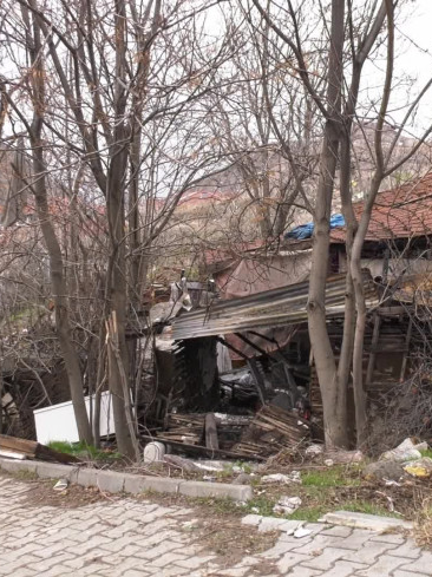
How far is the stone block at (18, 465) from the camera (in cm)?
758.6
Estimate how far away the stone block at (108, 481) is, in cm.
653.5
